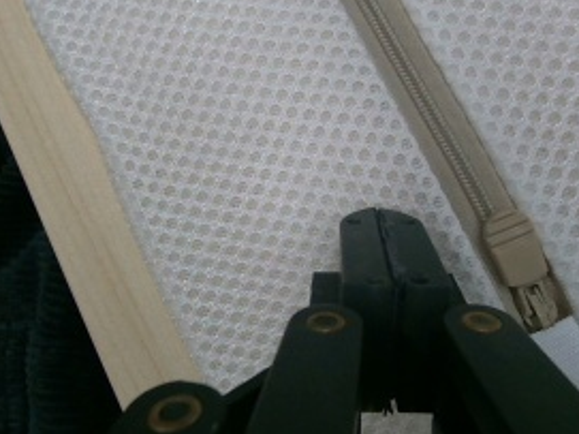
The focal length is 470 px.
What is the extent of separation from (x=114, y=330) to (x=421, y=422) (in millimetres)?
83

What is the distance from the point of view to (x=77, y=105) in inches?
5.37

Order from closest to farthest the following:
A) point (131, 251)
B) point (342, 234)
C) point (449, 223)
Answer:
point (342, 234)
point (449, 223)
point (131, 251)

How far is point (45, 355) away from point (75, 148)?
6.1 centimetres

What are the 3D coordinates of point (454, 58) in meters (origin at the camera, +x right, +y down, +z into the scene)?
(0.040, -0.039, 0.110)

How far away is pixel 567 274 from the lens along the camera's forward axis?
0.101 meters

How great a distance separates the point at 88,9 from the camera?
0.452ft

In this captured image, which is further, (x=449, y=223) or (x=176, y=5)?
(x=176, y=5)

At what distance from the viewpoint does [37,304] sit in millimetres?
151

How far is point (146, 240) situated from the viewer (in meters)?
0.128

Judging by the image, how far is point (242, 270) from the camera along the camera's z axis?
0.121m

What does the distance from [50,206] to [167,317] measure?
0.046 m

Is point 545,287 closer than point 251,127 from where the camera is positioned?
Yes

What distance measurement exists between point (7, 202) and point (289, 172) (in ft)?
0.343

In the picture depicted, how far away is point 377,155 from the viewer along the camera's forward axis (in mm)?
114

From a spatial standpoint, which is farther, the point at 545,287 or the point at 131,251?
the point at 131,251

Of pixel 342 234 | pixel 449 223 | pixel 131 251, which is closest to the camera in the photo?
pixel 342 234

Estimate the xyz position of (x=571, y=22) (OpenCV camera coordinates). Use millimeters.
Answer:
(67, -47, 104)

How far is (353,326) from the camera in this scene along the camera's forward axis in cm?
6.8

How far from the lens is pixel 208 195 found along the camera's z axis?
0.406 feet

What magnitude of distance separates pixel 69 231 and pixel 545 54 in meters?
0.132

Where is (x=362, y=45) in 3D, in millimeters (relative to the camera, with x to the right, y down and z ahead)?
(19, -43, 117)

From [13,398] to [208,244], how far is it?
8.9 cm
